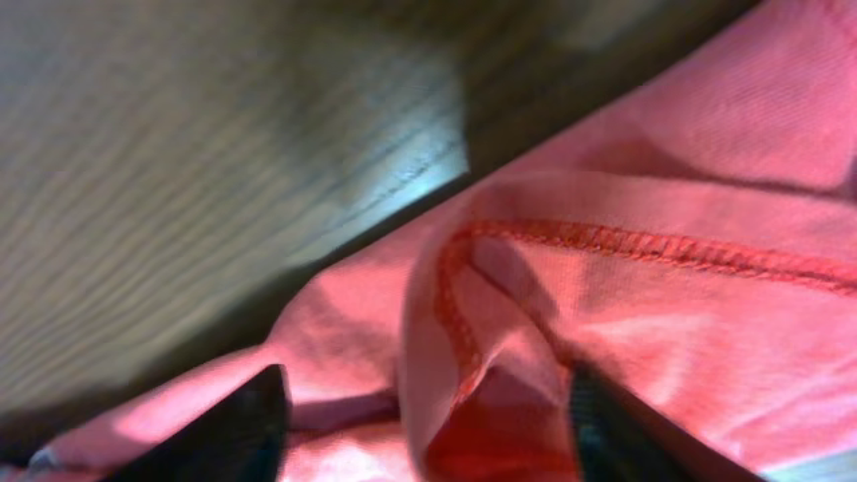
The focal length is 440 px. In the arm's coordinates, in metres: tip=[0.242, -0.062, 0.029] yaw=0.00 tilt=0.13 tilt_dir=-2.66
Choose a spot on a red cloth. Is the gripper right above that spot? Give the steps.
Red cloth: pixel (644, 256)
Where the gripper would land: (437, 311)
Error right in the picture ≈ 0.053 m
Error up in the picture ≈ 0.019 m
Picture right, in the arm's axes = (cos(yaw), sin(yaw)) = (cos(0.00), sin(0.00)) = (1.000, 0.000)
Picture up, in the arm's axes = (-sin(yaw), cos(yaw)) = (0.000, 1.000)
Move = error right · picture right + error up · picture up = 0.053 · (1.000, 0.000) + 0.019 · (0.000, 1.000) = (0.053, 0.019) m
Target = tip + move = (0.242, -0.062) + (0.053, 0.019) = (0.295, -0.043) m
Length of the move = √(0.053² + 0.019²) = 0.056 m
Lined up (within 0.02 m)? 0.056 ≥ 0.02, so no
